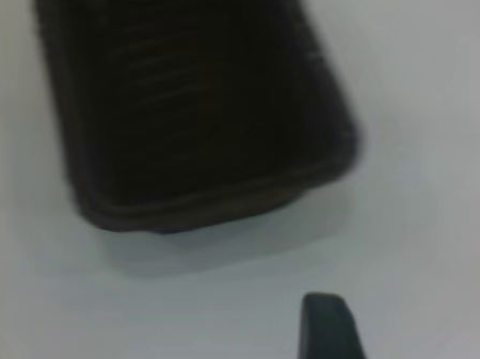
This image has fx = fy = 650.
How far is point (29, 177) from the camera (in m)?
0.535
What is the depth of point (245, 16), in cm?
57.4
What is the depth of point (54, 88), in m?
0.447
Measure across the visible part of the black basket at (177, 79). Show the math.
Real size ~ 18.9 cm
Opposite edges: (51, 87), (314, 35)
Apparent size = sqrt((314 - 51)**2 + (87 - 35)**2) = 268 px
